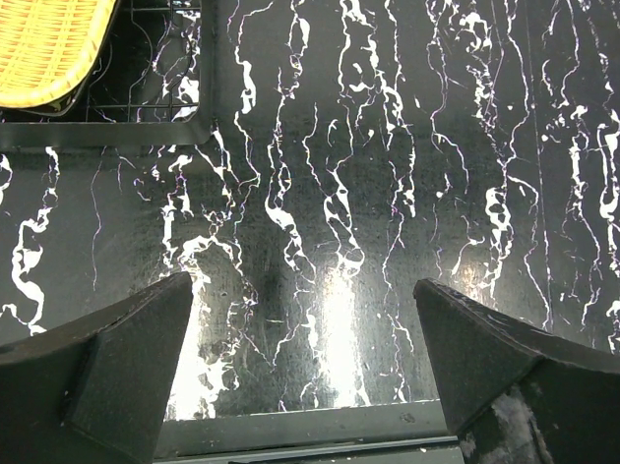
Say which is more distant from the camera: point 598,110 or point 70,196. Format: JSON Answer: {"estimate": "point 598,110"}
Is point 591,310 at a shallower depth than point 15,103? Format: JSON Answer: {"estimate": false}
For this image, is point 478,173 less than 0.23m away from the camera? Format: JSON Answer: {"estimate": false}
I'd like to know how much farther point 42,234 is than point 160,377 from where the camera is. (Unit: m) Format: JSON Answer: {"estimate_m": 0.212}
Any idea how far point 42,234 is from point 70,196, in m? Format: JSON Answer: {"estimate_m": 0.040}
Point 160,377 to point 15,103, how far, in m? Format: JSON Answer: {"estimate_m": 0.287}
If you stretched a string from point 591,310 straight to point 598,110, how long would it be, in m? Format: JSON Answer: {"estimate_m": 0.215}
